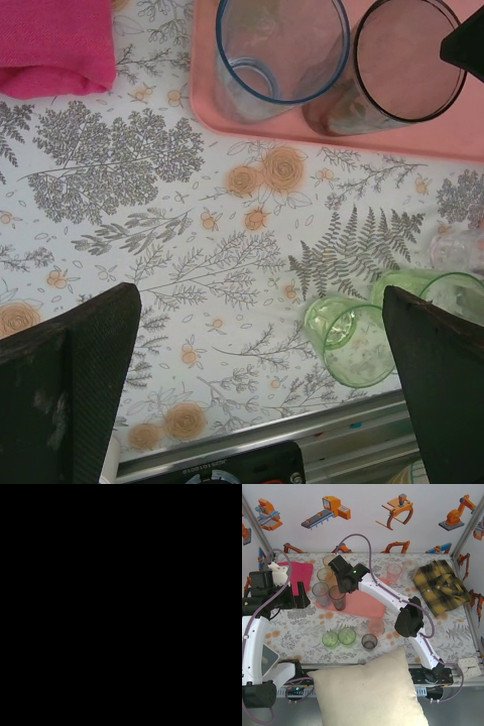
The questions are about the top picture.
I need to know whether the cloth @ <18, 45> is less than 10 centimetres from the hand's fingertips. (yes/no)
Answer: No
